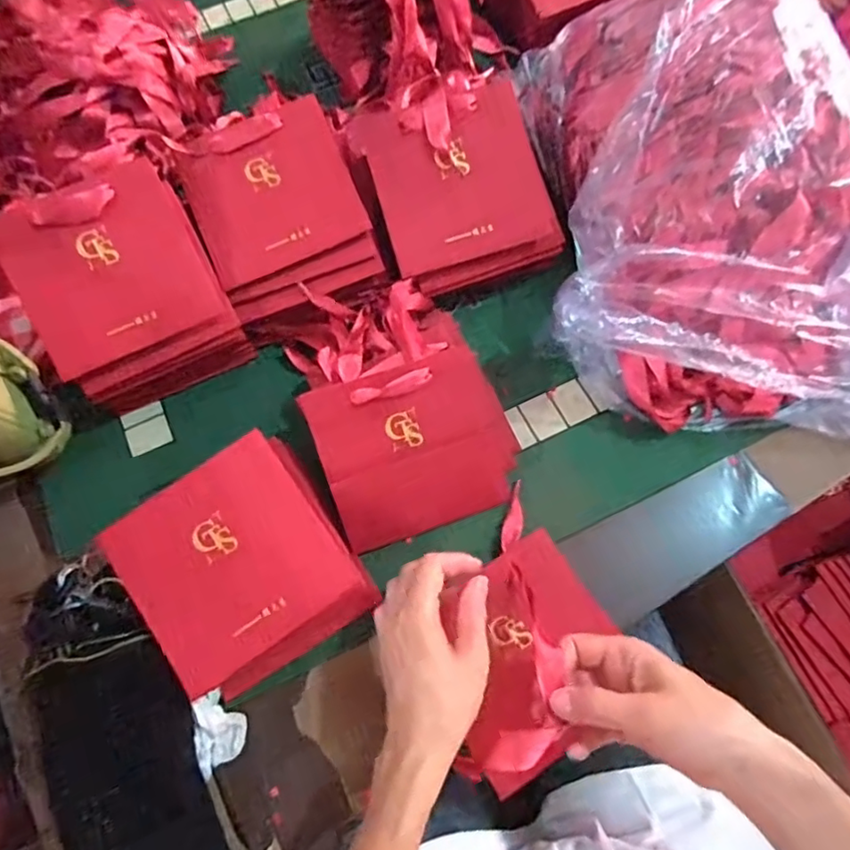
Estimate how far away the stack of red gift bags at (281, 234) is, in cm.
53.1
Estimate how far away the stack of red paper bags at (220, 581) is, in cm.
44.0
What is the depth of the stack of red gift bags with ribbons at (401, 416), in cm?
49.0
